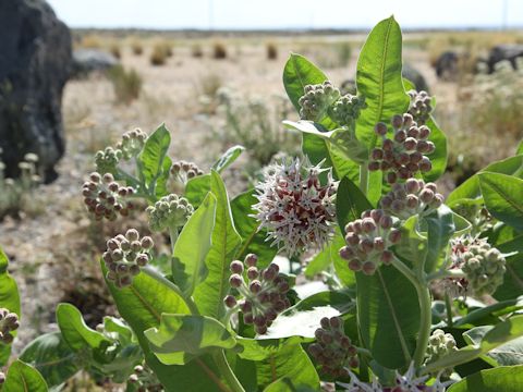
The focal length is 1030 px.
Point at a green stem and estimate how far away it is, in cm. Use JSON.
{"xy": [423, 323], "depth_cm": 70.7}
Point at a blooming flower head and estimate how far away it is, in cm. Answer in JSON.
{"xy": [296, 205], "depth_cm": 76.3}
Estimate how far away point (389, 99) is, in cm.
77.0
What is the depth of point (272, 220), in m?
0.774
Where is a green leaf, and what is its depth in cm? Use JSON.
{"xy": [218, 255], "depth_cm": 76.2}
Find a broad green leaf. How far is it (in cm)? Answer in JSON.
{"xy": [380, 84], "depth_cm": 76.8}
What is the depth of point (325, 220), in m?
0.773
